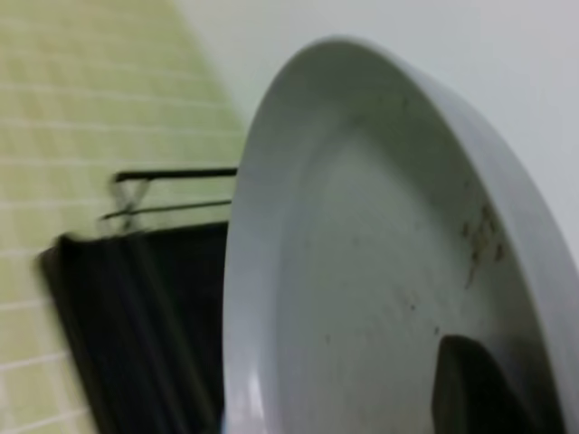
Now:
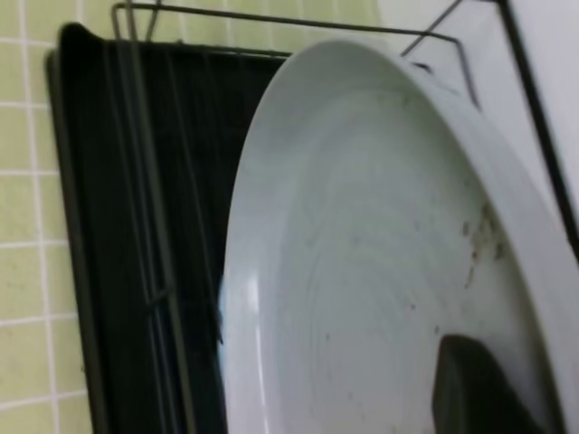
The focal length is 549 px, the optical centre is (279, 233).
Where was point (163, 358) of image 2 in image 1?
out of view
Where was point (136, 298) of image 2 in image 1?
out of view
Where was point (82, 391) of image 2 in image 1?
out of view
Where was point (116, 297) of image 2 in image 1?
out of view
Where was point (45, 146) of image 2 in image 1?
[55, 333]
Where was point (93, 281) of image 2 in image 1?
out of view
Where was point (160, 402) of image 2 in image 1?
out of view
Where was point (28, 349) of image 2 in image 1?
out of view
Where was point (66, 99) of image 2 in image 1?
[65, 290]
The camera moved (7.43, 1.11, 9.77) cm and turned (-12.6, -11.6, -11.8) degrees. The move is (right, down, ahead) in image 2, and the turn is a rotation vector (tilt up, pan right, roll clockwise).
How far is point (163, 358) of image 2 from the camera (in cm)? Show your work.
Same point in image 1: out of view, so can't triangulate
Depth by eye ≈ 38.2 cm
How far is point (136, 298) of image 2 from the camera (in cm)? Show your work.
Same point in image 1: out of view, so can't triangulate
Depth by eye ≈ 38.6 cm
